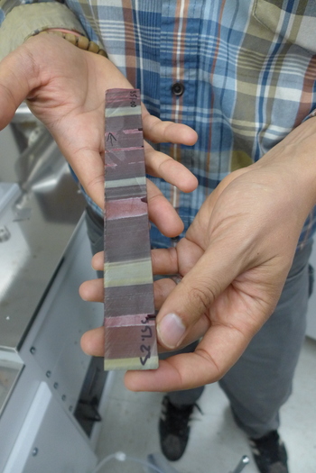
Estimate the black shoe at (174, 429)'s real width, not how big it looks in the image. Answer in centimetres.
My estimate is 8.9 centimetres.
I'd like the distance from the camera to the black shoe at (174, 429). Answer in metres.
Its depth is about 1.409 metres.
